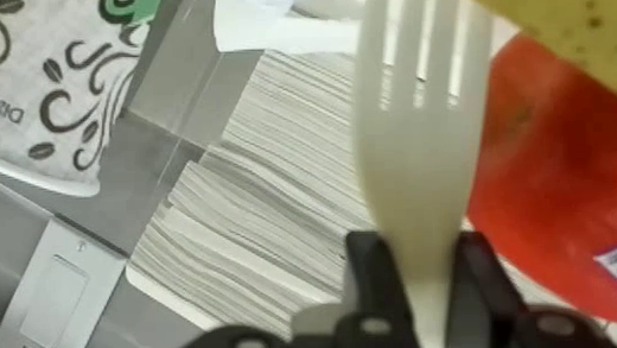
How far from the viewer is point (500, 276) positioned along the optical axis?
147 mm

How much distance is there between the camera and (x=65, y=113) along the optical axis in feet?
0.874

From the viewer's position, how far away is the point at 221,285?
0.498 meters

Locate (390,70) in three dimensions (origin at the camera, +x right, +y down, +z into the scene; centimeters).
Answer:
(1.6, -2.0, 16.9)

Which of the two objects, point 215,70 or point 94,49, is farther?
point 215,70

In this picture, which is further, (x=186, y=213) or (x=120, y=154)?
(x=120, y=154)

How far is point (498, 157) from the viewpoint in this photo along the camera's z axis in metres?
0.196

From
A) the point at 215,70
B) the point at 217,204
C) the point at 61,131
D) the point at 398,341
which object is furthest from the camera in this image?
the point at 215,70

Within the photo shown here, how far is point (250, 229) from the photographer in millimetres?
501

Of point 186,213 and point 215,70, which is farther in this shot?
point 215,70

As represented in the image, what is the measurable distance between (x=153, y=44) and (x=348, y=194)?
0.206m

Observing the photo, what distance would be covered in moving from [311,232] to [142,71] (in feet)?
0.671

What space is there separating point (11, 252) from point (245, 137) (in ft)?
0.841

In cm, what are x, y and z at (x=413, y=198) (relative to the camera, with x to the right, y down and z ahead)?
(2.0, 0.5, 16.8)

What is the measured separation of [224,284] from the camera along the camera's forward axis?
49.8 cm

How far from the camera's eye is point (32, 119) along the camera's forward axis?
0.852 ft

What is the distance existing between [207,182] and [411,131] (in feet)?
1.146

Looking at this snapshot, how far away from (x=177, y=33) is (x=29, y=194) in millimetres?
176

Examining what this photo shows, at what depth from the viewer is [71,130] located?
0.886ft

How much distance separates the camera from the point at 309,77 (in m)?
0.516

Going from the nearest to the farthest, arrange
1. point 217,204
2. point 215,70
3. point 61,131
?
point 61,131
point 217,204
point 215,70

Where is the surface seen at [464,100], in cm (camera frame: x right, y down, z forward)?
(2.9, -1.4, 16.8)

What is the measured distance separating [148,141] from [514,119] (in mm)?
476
